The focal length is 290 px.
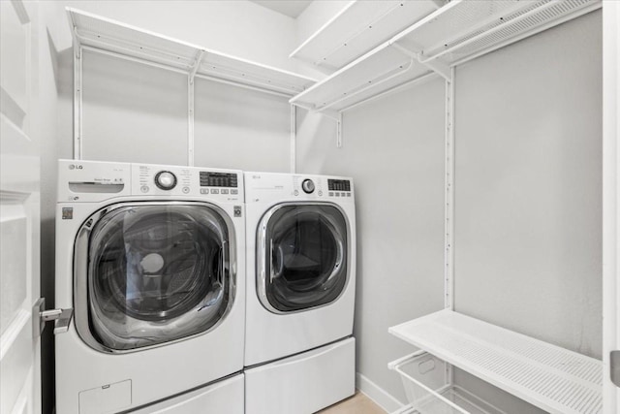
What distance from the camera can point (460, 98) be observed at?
1.43 meters

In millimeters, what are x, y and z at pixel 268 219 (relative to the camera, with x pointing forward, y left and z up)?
(1587, 226, -69)

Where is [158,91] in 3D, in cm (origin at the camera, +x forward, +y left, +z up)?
(203, 106, 81)

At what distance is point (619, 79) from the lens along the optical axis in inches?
22.8

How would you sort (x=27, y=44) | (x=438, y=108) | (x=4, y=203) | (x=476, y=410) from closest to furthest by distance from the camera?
1. (x=4, y=203)
2. (x=27, y=44)
3. (x=476, y=410)
4. (x=438, y=108)

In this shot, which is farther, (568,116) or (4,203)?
(568,116)

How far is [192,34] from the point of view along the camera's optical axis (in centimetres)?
217

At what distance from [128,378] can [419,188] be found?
1688 mm

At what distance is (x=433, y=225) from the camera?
1.55 m

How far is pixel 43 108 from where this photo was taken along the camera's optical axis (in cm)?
130

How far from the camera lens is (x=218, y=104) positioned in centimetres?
226

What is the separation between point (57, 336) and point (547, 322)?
6.34ft

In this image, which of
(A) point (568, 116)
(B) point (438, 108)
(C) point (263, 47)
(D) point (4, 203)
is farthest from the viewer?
(C) point (263, 47)

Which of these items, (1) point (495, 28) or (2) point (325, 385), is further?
(2) point (325, 385)

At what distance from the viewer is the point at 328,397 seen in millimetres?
1818

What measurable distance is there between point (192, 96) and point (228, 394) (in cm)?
195

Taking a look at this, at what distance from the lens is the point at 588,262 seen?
1.03 m

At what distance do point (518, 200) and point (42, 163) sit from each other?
2.09 meters

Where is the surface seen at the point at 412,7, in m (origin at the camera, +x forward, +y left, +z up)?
(1.43, -0.51, 0.99)

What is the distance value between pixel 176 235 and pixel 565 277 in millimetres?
1643

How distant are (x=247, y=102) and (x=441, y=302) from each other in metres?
2.03

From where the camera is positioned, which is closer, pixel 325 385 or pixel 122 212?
pixel 122 212

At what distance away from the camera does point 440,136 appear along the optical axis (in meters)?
1.52
